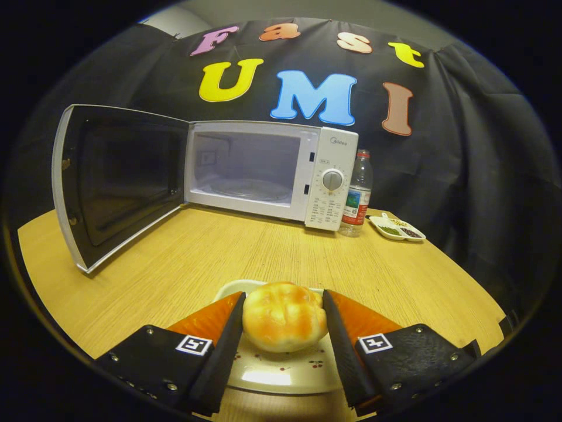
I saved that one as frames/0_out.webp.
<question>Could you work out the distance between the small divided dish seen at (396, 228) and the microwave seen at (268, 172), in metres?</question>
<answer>0.382</answer>
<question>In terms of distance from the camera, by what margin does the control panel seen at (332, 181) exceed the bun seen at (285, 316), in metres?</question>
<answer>0.257</answer>
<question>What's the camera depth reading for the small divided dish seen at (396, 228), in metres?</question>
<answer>0.462</answer>
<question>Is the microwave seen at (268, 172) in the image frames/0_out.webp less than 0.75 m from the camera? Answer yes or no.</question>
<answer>yes</answer>
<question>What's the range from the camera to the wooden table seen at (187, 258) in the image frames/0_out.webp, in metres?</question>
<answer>0.267</answer>
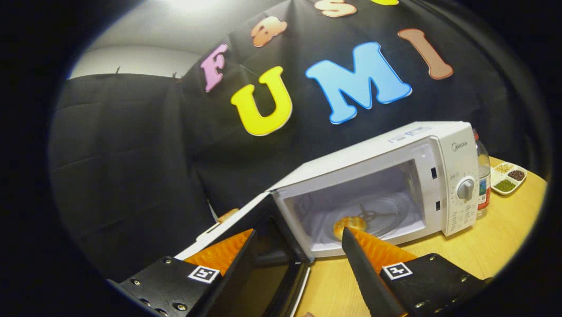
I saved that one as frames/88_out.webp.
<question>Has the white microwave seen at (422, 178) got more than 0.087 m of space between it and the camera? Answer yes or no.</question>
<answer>yes</answer>
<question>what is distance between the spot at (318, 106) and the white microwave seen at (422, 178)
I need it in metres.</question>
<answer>0.481</answer>
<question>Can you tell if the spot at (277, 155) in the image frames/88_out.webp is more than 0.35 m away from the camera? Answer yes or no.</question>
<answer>yes</answer>
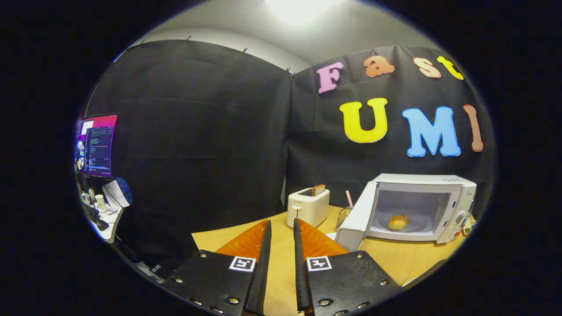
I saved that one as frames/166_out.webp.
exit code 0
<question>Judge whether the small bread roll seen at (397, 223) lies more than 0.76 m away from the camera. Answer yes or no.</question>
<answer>no</answer>
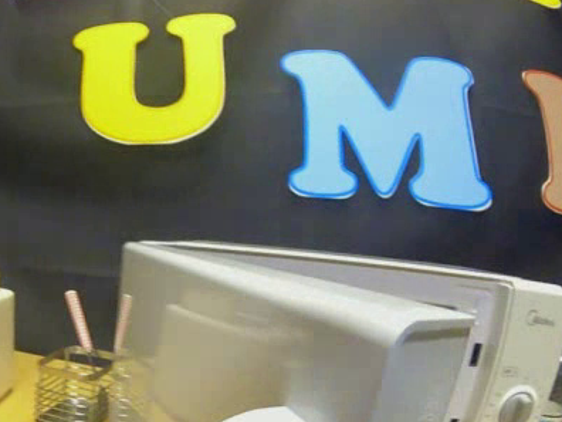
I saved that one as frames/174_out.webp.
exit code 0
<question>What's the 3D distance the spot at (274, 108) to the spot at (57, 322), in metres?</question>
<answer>0.558</answer>
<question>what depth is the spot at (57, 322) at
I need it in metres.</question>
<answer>0.706</answer>
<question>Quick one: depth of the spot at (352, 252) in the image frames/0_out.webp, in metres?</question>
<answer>0.345</answer>
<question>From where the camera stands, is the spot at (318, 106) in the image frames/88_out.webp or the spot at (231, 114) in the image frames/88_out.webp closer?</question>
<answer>spot at (318, 106) in the image frames/88_out.webp</answer>
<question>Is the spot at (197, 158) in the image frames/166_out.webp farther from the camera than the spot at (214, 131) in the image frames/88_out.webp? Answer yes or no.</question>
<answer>no</answer>
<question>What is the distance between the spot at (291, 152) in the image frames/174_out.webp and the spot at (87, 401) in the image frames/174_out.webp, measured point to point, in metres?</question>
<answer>0.517</answer>
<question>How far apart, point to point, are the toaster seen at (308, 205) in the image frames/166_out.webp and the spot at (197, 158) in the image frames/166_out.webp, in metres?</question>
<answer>0.616</answer>
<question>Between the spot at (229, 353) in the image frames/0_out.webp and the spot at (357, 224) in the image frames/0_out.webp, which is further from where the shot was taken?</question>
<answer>spot at (357, 224) in the image frames/0_out.webp</answer>
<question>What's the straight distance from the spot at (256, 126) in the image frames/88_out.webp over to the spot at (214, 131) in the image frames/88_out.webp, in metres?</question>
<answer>0.266</answer>
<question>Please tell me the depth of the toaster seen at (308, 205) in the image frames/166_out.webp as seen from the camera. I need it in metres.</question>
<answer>0.470</answer>
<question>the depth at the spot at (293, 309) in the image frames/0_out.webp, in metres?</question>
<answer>0.108</answer>
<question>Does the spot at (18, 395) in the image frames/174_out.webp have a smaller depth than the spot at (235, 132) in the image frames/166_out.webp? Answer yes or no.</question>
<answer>yes</answer>
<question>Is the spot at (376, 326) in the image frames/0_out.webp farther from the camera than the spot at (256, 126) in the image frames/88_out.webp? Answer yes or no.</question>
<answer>no</answer>
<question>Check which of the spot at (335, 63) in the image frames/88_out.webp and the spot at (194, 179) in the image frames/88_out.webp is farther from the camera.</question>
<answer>spot at (194, 179) in the image frames/88_out.webp</answer>
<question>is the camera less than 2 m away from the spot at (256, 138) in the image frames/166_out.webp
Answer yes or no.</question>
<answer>yes</answer>
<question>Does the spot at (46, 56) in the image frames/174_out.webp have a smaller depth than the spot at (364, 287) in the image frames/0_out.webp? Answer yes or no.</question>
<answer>no</answer>
